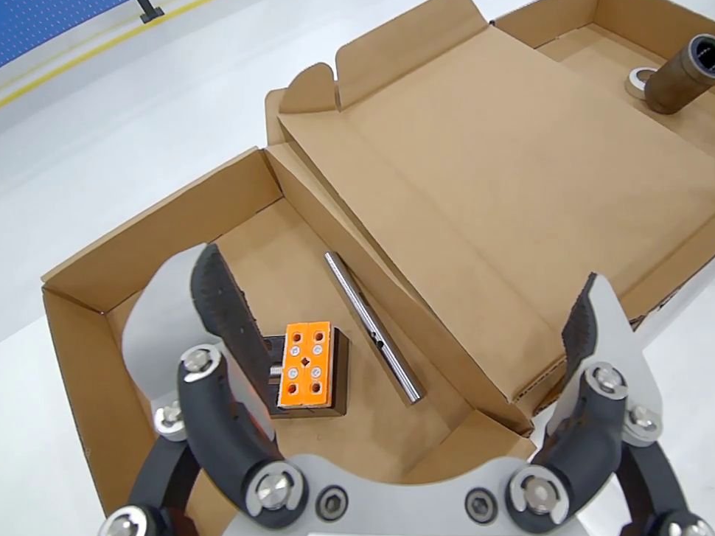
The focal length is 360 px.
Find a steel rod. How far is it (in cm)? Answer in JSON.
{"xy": [374, 327], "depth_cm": 28.6}
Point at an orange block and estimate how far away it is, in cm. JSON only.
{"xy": [306, 365], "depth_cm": 23.7}
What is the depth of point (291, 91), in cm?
32.9
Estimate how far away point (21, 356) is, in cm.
31.1
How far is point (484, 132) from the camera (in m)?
0.322
